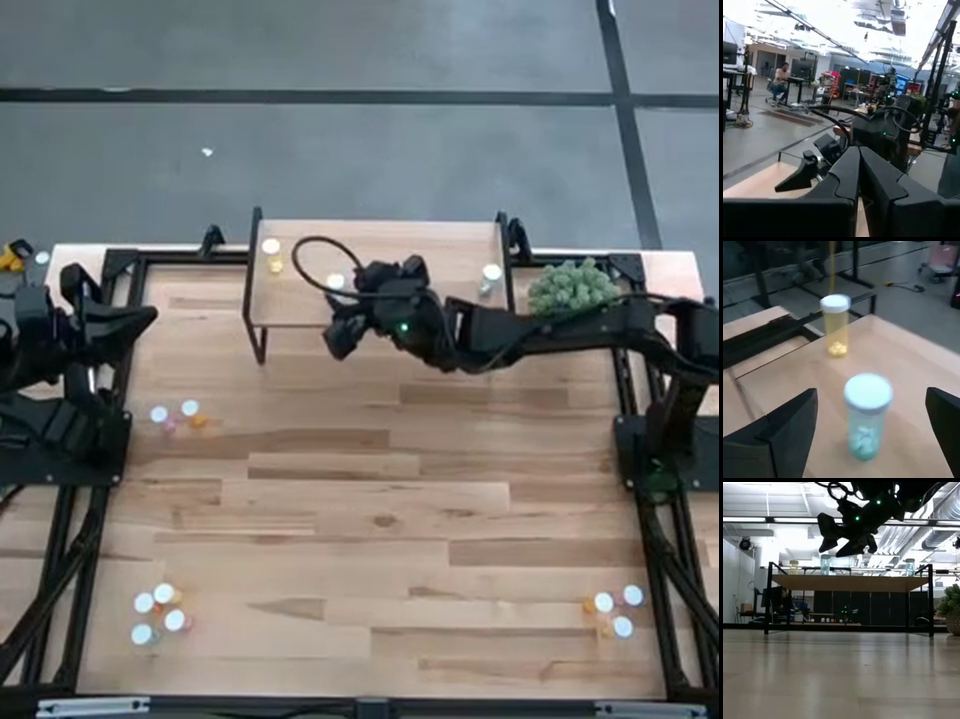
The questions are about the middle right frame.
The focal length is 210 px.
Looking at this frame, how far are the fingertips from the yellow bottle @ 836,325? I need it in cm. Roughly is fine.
I estimate 12 cm.
